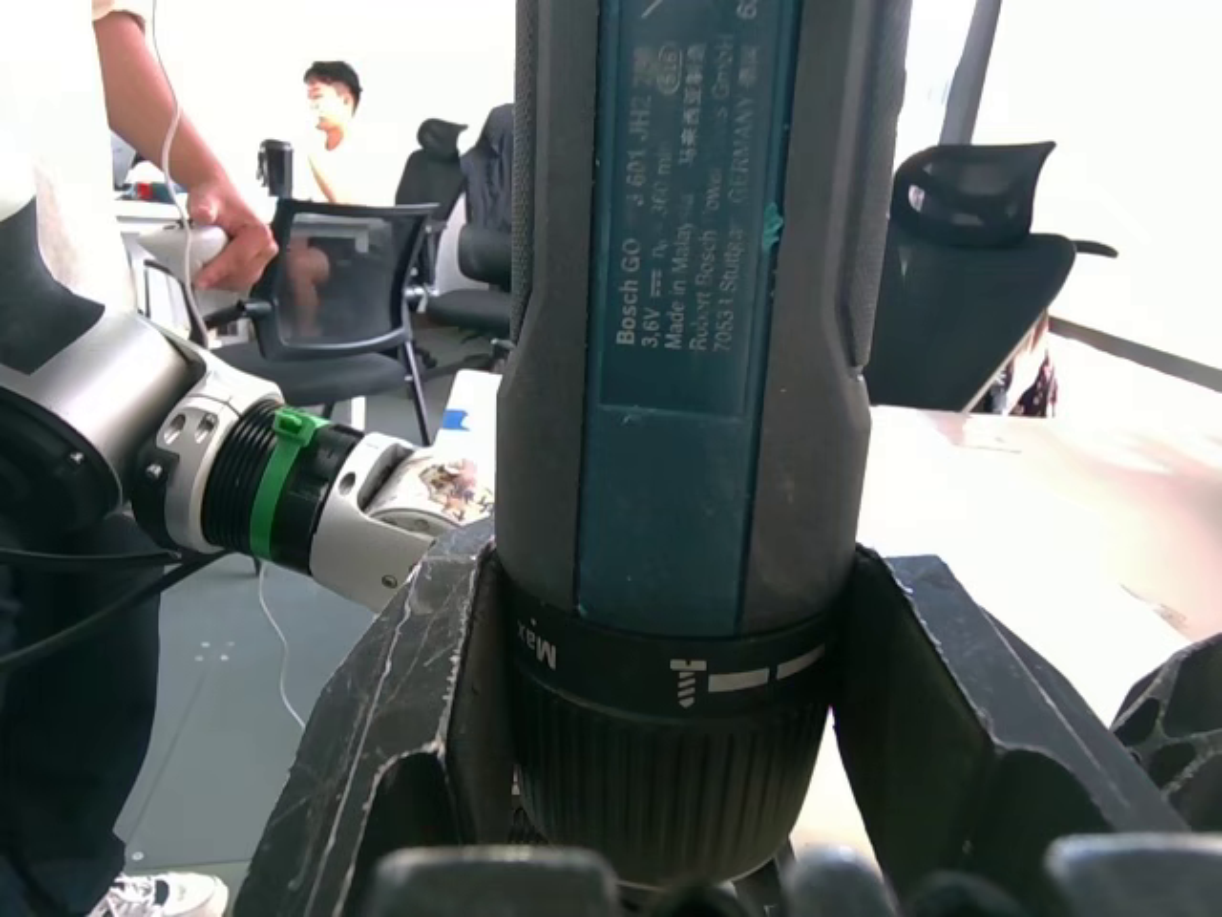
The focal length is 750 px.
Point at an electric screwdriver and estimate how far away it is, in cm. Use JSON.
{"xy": [707, 142], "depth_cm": 6.1}
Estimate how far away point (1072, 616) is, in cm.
39.3
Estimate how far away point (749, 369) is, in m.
0.065
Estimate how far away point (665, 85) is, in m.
0.061
